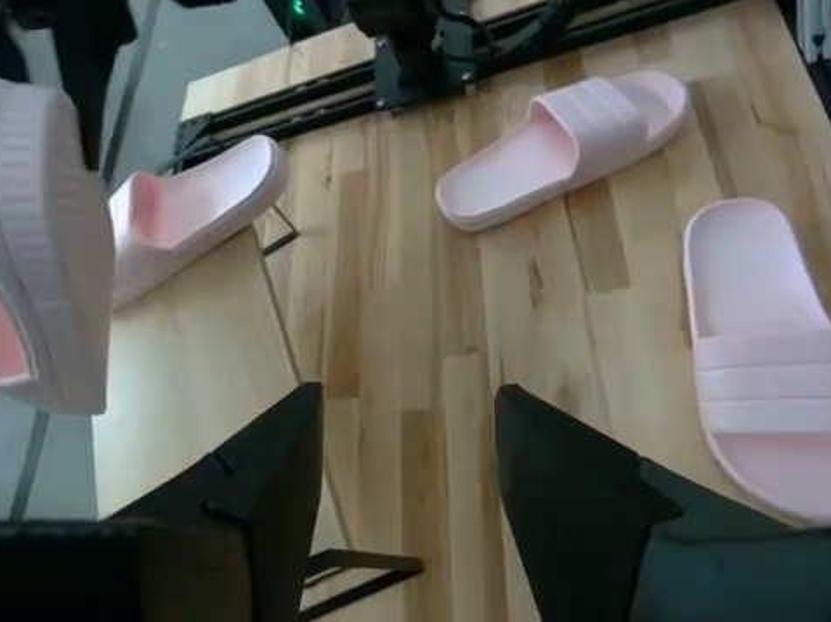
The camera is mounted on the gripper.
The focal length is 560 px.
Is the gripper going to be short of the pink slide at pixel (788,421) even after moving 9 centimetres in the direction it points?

Yes.

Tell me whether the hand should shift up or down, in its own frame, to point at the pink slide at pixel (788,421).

down

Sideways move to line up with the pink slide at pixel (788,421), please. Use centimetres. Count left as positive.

-27.7

